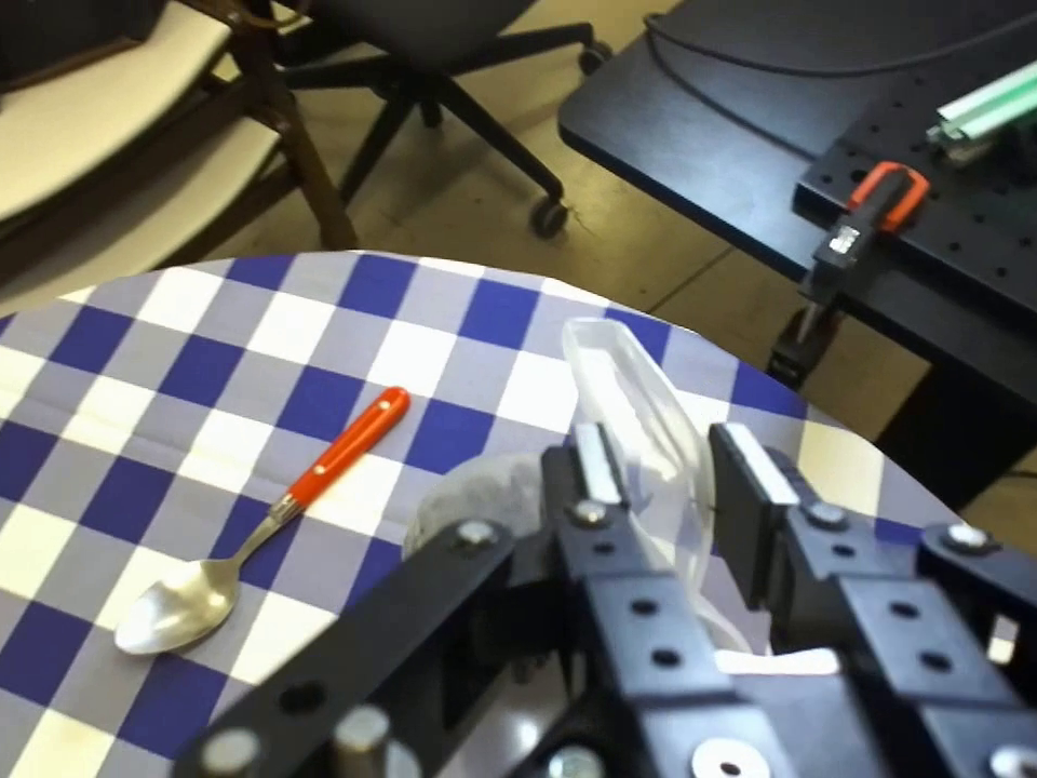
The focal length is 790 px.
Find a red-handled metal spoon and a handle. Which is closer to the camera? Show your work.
Red-handled metal spoon: at (177, 612), depth ≈ 40.5 cm
Handle: at (384, 412), depth ≈ 45.6 cm
Compare the depths: 40.5 < 45.6
Closer: red-handled metal spoon
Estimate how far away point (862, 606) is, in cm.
9.9
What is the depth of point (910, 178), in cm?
45.7
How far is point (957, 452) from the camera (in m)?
0.562
